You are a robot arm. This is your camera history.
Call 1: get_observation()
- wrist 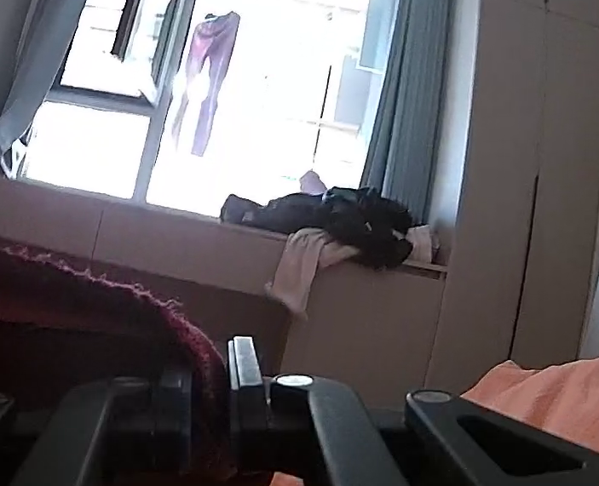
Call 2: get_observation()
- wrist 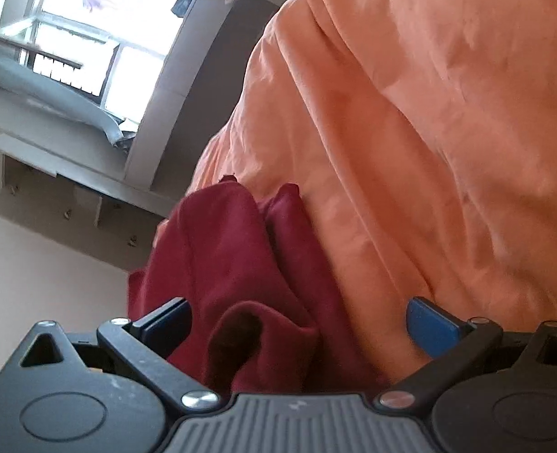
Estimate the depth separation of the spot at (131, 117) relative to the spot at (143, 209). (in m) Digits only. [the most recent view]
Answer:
0.40
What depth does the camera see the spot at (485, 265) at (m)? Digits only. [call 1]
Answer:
2.09
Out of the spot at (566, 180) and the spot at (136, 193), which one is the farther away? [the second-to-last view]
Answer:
spot at (136, 193)
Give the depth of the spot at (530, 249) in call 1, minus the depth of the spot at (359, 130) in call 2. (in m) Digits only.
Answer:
1.92
